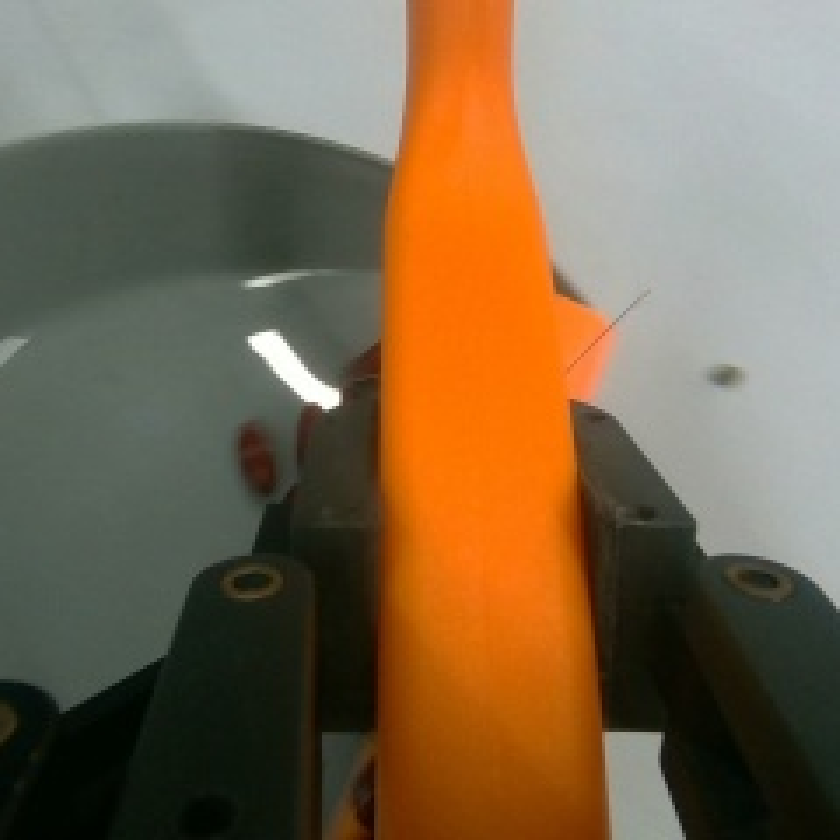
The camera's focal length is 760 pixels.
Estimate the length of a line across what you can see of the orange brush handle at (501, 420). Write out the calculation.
Actual size: about 2.2 cm
Edges: (383, 420), (568, 420)
Apparent size = 568 - 383 = 185 px
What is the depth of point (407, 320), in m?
0.098
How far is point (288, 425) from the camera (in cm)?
17.4
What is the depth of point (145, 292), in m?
0.192
